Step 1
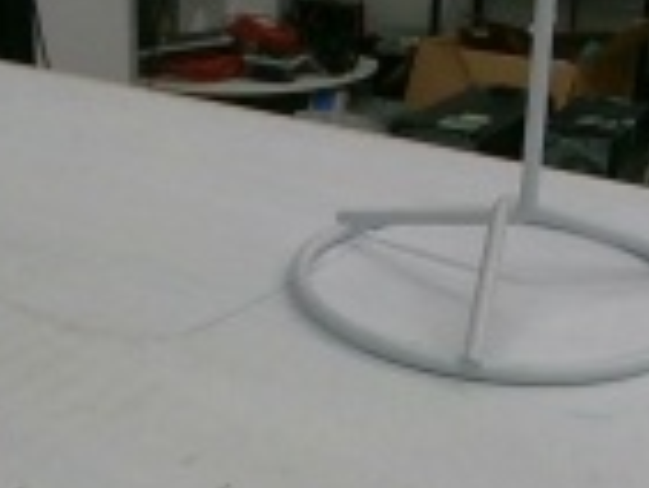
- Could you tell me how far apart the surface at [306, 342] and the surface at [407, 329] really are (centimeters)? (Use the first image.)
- about 3.2cm
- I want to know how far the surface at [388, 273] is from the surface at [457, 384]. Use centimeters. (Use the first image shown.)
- about 7.6cm
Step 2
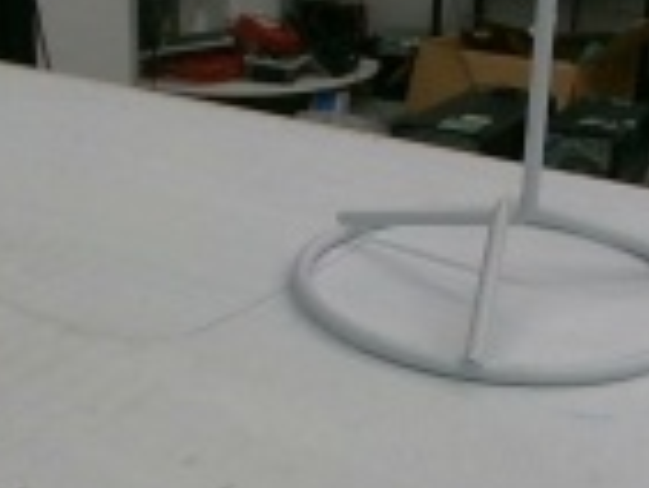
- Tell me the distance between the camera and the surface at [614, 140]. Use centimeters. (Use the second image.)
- about 178.7cm
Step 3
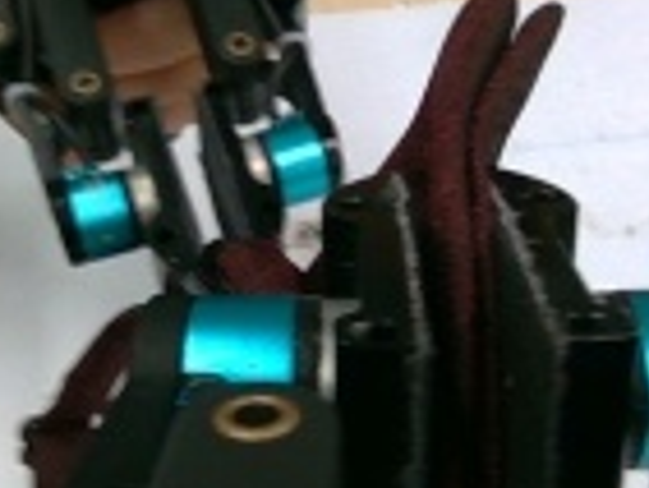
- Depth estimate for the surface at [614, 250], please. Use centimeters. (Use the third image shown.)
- about 39.1cm
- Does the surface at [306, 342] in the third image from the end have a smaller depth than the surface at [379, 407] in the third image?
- no
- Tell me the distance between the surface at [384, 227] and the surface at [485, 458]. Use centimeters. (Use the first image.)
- about 15.7cm
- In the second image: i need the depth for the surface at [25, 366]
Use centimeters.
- about 27.8cm
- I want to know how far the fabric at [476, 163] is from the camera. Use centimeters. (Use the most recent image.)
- about 11.3cm
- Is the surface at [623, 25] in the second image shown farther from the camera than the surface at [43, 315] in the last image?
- yes
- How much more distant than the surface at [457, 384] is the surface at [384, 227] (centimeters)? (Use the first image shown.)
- about 11.1cm
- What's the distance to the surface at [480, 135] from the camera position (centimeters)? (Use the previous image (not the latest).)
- about 166.7cm
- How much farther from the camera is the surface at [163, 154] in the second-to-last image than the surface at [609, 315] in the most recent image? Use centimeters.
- 39.1cm
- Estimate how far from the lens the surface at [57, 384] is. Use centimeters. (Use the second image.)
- about 26.7cm
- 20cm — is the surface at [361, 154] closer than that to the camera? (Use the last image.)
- no
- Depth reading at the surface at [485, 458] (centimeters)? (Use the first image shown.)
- about 23.9cm
